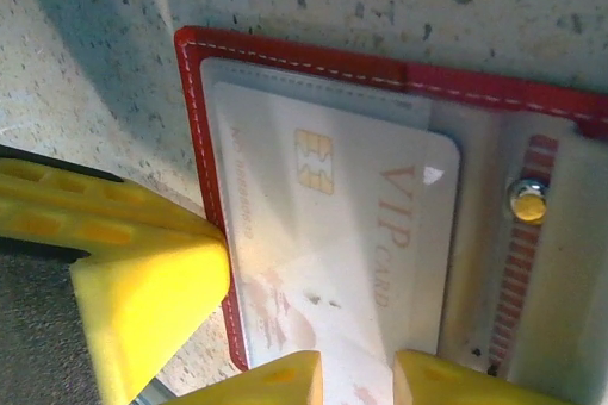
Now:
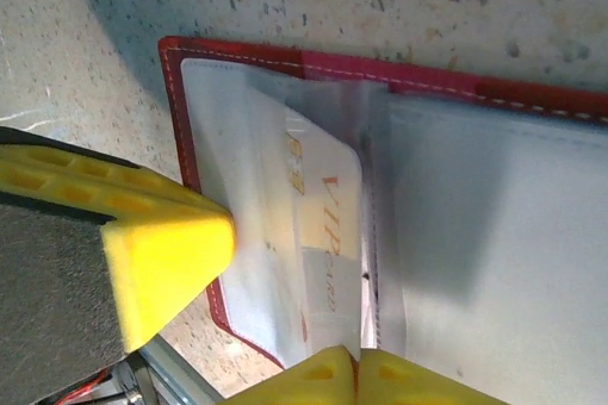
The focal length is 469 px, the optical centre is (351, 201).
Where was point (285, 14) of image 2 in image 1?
[392, 21]
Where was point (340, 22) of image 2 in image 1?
[491, 39]
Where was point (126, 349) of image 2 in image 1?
moved
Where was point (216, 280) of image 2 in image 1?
[236, 325]
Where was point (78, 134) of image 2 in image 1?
[38, 134]
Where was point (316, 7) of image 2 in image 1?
[450, 16]
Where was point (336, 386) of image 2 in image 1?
on the gripper
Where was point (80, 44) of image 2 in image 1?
[48, 29]
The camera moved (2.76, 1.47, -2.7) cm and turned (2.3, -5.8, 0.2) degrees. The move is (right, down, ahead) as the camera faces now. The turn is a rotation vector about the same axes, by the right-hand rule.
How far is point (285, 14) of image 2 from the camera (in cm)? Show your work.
In image 1: (392, 21)
Lens distortion: small
With the camera's turn undone = (392, 21) rotated by (-2.3, 5.8, -0.2) degrees = (439, 40)
Shift in x = 439 - 285 = 154 px
Pixels from centre = 439 - 351 = 88 px
Depth = (focal length * move right - pixels from centre * move ahead) / shift = (469 * 2.76 - 88 * (-2.7)) / 154 = (1294.44 - (-237.6)) / 154 = 1532.04 / 154 = 9.9 cm
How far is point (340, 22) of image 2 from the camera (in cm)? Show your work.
In image 1: (491, 39)
Lens distortion: small
With the camera's turn undone = (491, 39) rotated by (-2.3, 5.8, -0.2) degrees = (542, 54)
Shift in x = 542 - 340 = 202 px
Pixels from centre = 542 - 351 = 191 px
Depth = (focal length * move right - pixels from centre * move ahead) / shift = (469 * 2.76 - 191 * (-2.7)) / 202 = (1294.44 - (-515.7)) / 202 = 1810.14 / 202 = 9.0 cm
